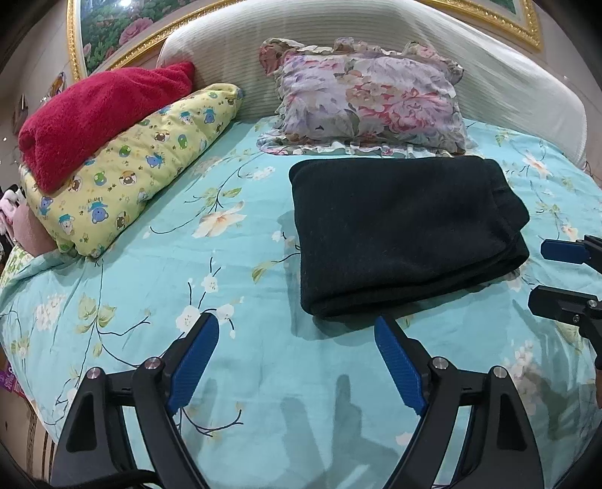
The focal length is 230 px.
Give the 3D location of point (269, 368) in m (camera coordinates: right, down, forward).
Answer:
(-0.020, 0.085, 0.158)

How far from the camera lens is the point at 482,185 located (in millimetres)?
174

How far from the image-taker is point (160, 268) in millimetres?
240

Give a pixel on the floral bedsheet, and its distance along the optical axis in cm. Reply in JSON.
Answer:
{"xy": [150, 271], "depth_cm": 23.6}

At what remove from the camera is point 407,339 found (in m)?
0.088

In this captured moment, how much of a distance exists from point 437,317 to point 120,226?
0.426 meters

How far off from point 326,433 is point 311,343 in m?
0.071

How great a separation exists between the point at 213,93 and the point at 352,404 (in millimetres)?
583

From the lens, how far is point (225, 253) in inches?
9.63

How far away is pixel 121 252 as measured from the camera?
26.6cm

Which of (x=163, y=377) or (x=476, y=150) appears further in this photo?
(x=476, y=150)

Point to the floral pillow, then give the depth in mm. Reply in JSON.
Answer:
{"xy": [369, 98], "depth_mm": 339}

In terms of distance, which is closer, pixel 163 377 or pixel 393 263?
pixel 163 377

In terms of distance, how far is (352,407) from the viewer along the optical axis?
0.429 ft

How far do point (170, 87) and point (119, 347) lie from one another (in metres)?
0.517

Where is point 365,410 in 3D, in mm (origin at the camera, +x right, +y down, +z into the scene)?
(47, 107, 127)

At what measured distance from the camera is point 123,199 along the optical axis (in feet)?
0.929

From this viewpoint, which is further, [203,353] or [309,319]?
[309,319]

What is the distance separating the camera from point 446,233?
17.1cm
